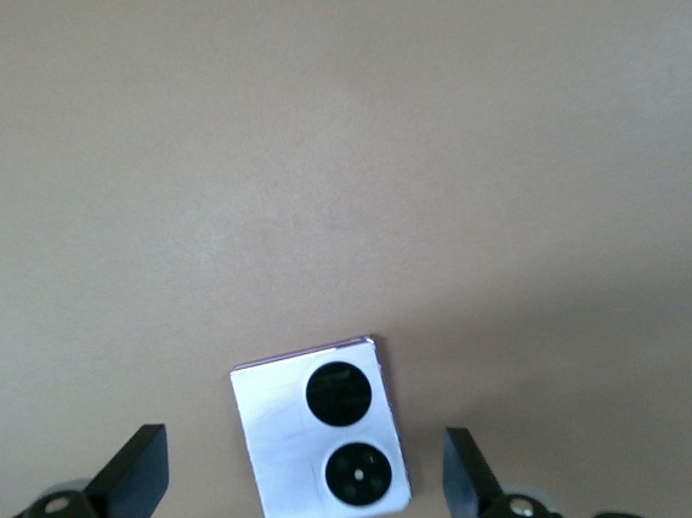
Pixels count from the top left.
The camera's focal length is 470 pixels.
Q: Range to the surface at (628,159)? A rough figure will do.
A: 23 cm
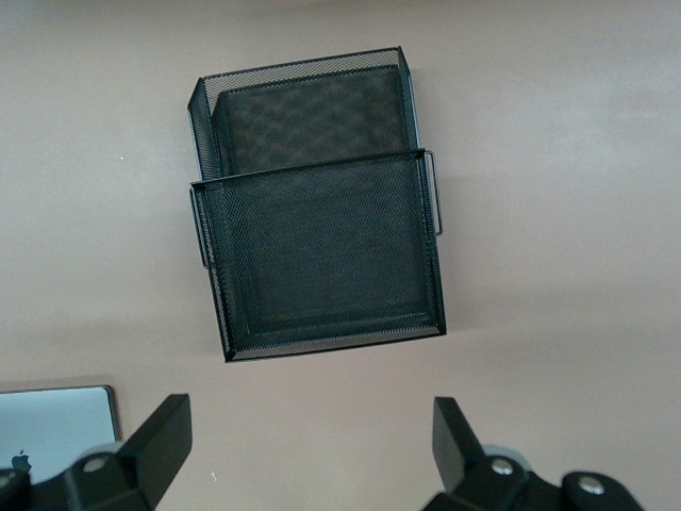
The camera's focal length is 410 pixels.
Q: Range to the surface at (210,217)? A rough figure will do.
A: 46 cm
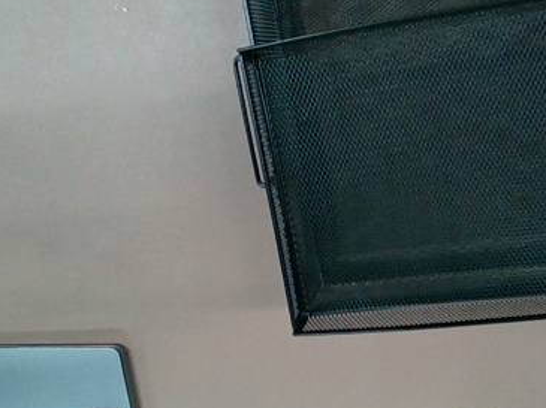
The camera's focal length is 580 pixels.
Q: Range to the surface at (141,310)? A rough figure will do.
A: 62 cm
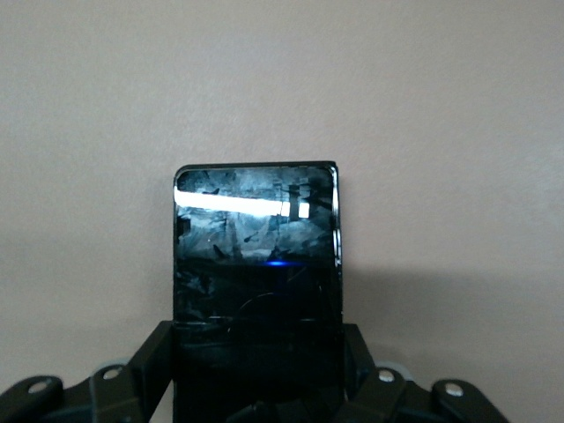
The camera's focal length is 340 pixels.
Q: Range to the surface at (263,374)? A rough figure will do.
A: 14 cm
